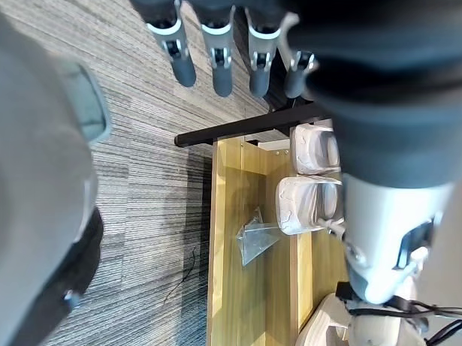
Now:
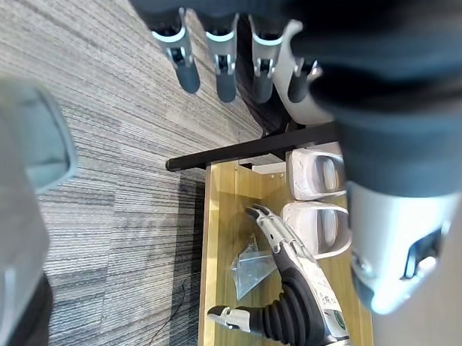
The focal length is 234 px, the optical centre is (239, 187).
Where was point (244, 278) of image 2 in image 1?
[249, 247]
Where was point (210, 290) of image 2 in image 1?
[218, 256]
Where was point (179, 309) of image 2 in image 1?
[190, 273]
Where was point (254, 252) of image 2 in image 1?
[259, 224]
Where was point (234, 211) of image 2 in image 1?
[240, 185]
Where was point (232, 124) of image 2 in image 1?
[238, 101]
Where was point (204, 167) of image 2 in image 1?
[211, 143]
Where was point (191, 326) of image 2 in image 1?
[201, 288]
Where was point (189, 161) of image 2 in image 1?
[197, 137]
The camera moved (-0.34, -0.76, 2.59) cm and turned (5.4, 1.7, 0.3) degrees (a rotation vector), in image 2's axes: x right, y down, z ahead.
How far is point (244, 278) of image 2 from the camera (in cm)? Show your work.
Match in image 1: (249, 247)
Lens distortion: small
Corrected for the turn = (249, 247) rotated by (-5.4, -1.7, -0.3) degrees = (243, 271)
Parallax in y = 271 − 278 = -7 px, too small to triangulate
Depth by eye ≈ 56.8 cm
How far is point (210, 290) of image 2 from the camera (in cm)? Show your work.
Match in image 1: (218, 256)
Lens distortion: small
Corrected for the turn = (218, 256) rotated by (-5.4, -1.7, -0.3) degrees = (211, 281)
Parallax in y = 281 − 290 = -9 px, too small to triangulate
Depth by eye ≈ 45.9 cm
